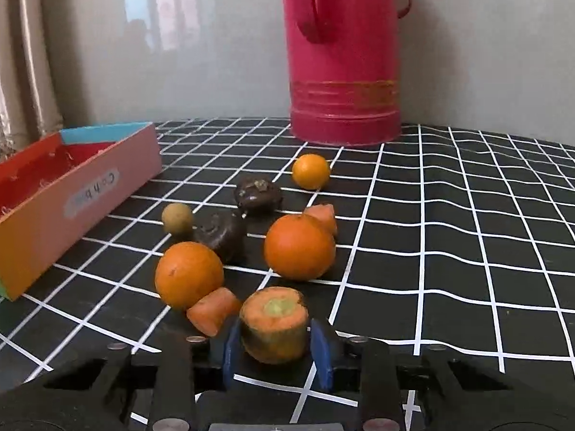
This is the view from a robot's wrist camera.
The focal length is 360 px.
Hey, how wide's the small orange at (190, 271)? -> I'd estimate 38 mm.
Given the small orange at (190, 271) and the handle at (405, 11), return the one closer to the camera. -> Looks like the small orange.
